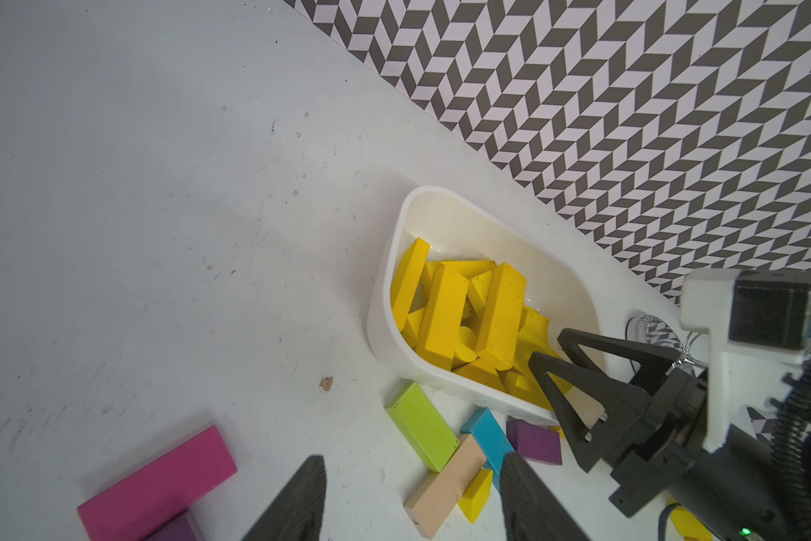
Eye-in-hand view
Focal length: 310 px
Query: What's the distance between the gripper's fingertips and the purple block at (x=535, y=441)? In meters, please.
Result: 0.257 m
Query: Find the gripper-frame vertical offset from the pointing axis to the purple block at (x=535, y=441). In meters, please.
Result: down 0.171 m
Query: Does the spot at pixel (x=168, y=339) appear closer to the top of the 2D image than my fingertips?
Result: yes
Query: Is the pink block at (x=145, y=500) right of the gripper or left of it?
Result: left
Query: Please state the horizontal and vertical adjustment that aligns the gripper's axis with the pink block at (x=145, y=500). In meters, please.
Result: left 0.130 m / down 0.076 m
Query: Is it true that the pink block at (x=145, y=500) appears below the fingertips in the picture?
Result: yes
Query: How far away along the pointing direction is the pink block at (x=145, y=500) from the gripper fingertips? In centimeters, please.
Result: 3.2 cm
